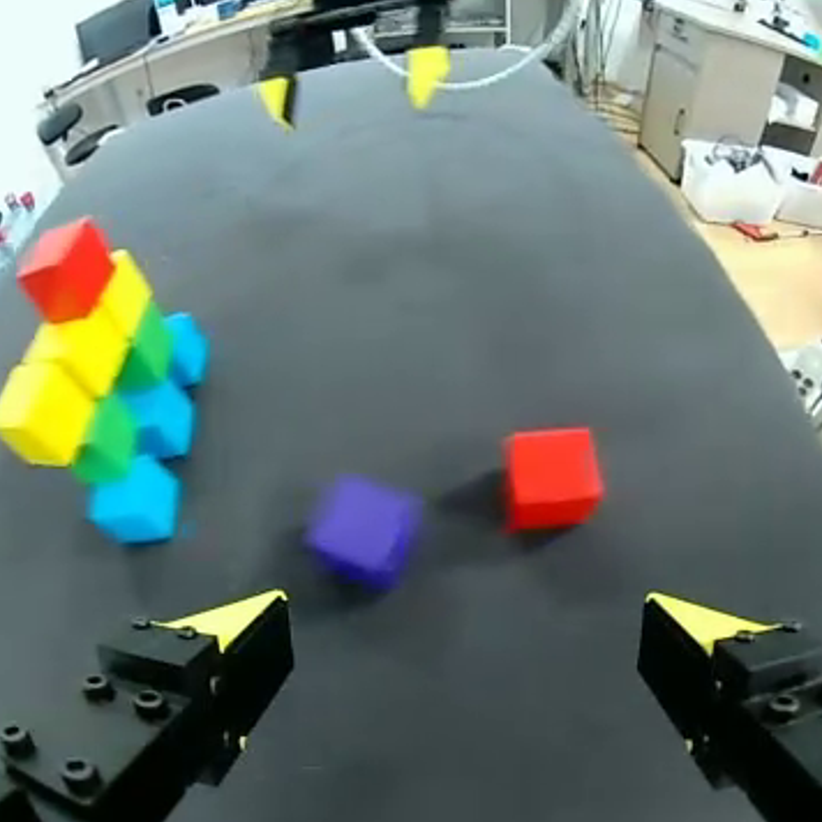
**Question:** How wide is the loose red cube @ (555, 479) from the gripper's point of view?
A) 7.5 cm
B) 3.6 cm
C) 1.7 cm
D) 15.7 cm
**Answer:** B

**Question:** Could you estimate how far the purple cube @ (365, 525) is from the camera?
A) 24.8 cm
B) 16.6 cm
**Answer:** B

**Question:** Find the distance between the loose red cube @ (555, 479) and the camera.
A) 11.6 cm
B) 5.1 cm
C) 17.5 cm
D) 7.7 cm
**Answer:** C

